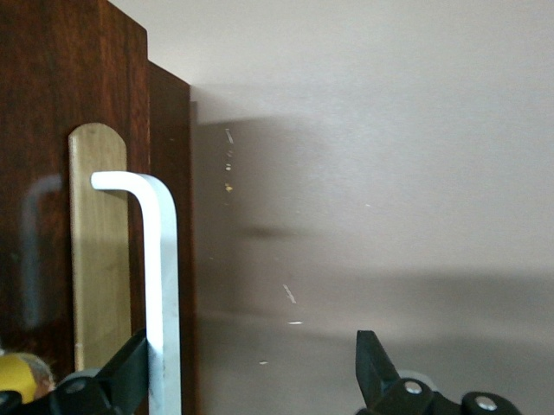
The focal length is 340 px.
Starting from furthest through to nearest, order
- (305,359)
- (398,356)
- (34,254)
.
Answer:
(305,359) → (398,356) → (34,254)

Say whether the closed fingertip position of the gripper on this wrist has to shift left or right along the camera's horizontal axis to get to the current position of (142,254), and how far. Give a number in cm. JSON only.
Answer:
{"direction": "left", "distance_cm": 6.6}

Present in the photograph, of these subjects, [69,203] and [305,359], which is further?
[305,359]

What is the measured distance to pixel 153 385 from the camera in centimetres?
13.3

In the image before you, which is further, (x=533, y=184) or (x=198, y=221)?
(x=198, y=221)

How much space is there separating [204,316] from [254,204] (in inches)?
4.40

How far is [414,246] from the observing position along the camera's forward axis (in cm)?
24.5

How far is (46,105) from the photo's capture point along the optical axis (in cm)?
13.8

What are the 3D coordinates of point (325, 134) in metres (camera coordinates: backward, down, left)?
(-0.260, -0.060, -0.036)

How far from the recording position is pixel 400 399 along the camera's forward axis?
0.098 m

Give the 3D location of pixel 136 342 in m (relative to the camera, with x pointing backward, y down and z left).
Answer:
(-0.136, 0.054, 0.058)

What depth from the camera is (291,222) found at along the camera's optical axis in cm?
27.2

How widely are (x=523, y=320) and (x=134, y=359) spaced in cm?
24.2

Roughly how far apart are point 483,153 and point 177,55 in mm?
259

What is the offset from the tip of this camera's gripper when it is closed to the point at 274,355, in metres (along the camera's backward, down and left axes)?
(-0.117, 0.059, -0.006)

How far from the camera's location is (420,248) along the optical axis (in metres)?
0.243

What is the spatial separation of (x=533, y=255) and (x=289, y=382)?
0.205m

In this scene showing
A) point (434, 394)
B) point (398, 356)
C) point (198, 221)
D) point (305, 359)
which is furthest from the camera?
point (198, 221)

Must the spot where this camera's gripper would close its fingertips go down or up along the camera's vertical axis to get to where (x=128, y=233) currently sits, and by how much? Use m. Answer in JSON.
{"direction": "up", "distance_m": 0.051}

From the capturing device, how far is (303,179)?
0.267 metres

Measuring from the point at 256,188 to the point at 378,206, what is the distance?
9.9 cm

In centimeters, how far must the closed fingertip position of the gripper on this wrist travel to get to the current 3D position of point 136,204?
9.7

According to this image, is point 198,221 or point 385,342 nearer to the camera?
point 385,342

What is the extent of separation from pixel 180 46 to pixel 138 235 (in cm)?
19.7

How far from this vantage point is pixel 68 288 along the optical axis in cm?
14.4

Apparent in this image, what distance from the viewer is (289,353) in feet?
0.909

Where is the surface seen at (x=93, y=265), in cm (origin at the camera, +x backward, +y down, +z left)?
(-15.2, 2.5, 8.5)
